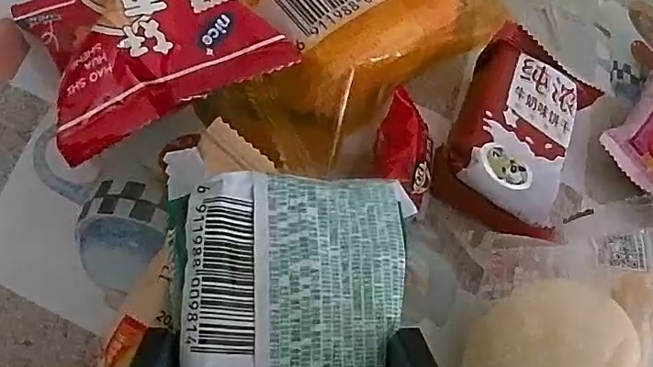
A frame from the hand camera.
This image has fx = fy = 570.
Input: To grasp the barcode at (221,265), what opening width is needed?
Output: 1.3 centimetres
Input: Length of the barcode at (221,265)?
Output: 3.3 centimetres
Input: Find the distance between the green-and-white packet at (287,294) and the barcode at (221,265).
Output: 1.5 centimetres
